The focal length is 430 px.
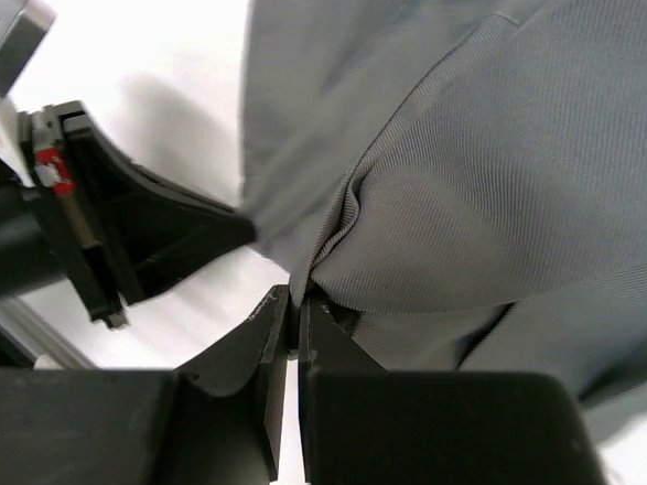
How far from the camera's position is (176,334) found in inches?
13.09

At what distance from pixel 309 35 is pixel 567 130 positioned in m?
0.153

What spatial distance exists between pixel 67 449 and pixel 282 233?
0.245m

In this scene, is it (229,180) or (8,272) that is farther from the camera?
(229,180)

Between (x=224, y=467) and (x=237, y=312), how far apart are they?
0.836 feet

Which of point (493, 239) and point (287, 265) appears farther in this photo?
point (287, 265)

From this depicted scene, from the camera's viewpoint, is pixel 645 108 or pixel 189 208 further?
pixel 189 208

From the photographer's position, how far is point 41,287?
0.718ft

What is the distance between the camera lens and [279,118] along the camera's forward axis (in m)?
0.268

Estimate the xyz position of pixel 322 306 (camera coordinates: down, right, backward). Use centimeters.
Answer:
(1.8, 0.0, -12.1)

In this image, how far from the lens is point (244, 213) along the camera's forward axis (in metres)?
0.284

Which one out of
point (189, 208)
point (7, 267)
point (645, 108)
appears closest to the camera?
point (645, 108)

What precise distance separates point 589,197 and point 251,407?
0.156 metres

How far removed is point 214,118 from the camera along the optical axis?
28.2cm

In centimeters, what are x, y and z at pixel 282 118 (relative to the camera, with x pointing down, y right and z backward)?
(-7.6, -2.5, -26.7)

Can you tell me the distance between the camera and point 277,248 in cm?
28.0

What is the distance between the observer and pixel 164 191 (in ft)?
0.804

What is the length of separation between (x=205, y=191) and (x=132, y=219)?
69 mm

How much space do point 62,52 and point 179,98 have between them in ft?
0.365

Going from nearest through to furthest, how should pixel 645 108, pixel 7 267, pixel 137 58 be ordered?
1. pixel 645 108
2. pixel 7 267
3. pixel 137 58

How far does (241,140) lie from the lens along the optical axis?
27.8 centimetres

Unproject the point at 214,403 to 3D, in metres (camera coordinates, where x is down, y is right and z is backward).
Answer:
(0.017, -0.011, -0.044)

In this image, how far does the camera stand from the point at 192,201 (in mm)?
260
